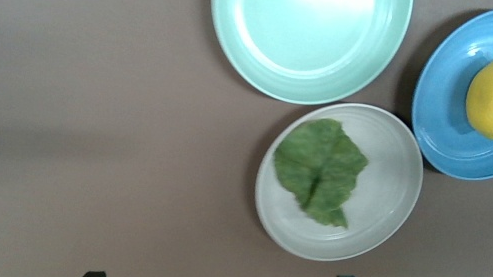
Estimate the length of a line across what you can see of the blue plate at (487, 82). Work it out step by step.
Real size: about 19.1 cm
Opposite edges: (487, 12), (487, 177)
Size in the image = 177 - 12 = 165 px
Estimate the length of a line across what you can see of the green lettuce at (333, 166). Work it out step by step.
Real size: about 9.0 cm
Opposite edges: (296, 198), (357, 147)
Size in the image = sqrt((357 - 296)^2 + (198 - 147)^2) = 80 px
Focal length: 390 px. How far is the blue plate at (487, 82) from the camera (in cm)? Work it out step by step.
Depth = focal length * real size / size in the image = 390 * 19.1 / 165 = 45.1 cm
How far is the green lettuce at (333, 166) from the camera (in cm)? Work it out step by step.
Depth = focal length * real size / size in the image = 390 * 9.0 / 80 = 43.9 cm
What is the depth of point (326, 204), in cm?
45.4
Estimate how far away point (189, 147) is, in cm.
42.9
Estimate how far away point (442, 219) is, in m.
0.508
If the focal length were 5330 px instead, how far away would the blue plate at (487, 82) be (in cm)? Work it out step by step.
Depth = focal length * real size / size in the image = 5330 * 19.1 / 165 = 617.0 cm
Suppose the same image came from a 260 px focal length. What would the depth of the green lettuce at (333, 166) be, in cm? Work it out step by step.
Depth = focal length * real size / size in the image = 260 * 9.0 / 80 = 29.2 cm
